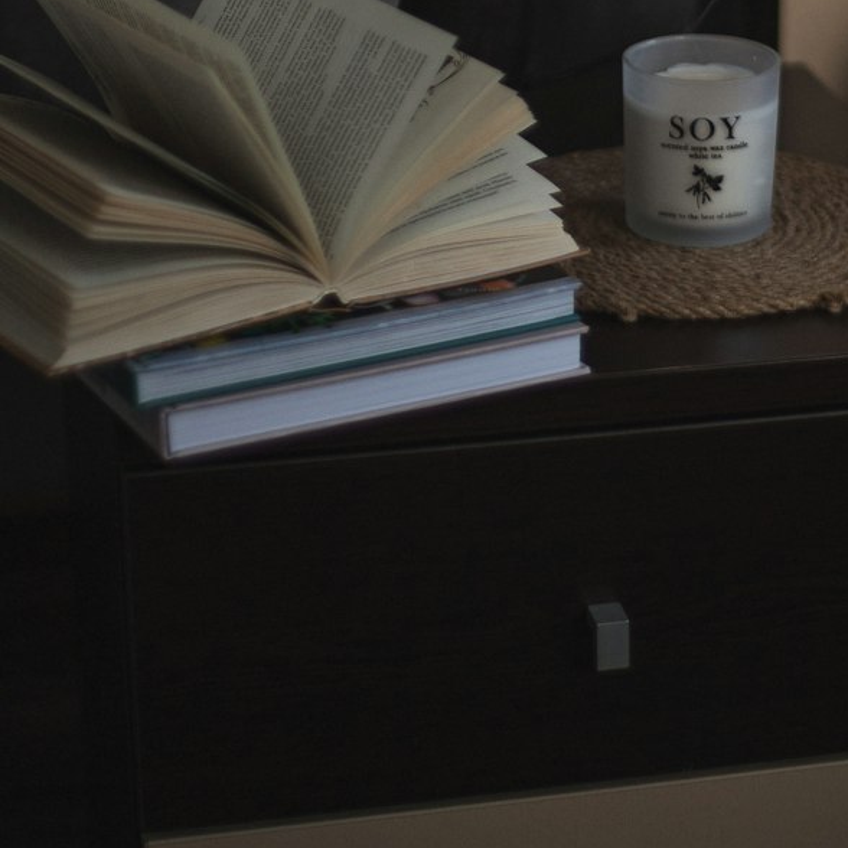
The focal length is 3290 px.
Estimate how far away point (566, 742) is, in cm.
151.3
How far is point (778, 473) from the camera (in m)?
1.496
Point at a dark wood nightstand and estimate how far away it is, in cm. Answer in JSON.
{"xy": [587, 721], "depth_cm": 151.2}
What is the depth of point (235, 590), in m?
1.452
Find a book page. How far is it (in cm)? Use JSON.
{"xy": [328, 77], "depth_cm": 146.9}
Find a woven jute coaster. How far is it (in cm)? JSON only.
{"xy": [759, 274], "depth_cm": 155.5}
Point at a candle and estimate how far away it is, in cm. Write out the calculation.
Position in the image: (700, 137)
Edges: (697, 244), (701, 33)
Size in the image = sqrt((701 - 697)^2 + (244 - 33)^2) = 211 px
Real size ≈ 10.0 cm
Distance from the camera = focal length * real size / size in the image = 3290 * 10.0 / 211 = 155.9 cm
